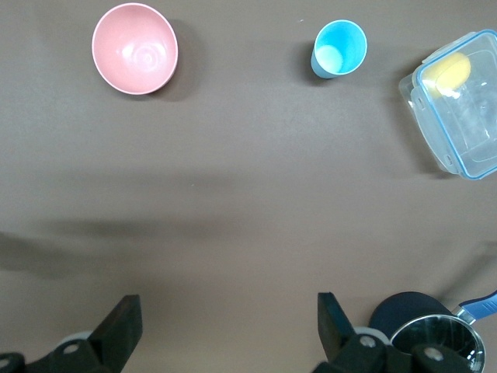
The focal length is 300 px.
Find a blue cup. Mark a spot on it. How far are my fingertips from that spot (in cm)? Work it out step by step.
Where the fingertips would meet: pixel (230, 297), depth ≈ 16.4 cm
Blue cup: pixel (340, 46), depth ≈ 49.7 cm
Ahead = object depth - fingertip depth = 49.7 - 16.4 = 33.3 cm
Right of the fingertips ≈ 16.1 cm
Down from the fingertips ≈ -29.5 cm
Total distance = √(ahead² + right² + down²) = √(33.3² + 16.1² + (-29.5)²) = 47.3 cm
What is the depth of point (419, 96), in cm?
46.1
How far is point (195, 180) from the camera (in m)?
0.552
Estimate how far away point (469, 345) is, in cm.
51.6
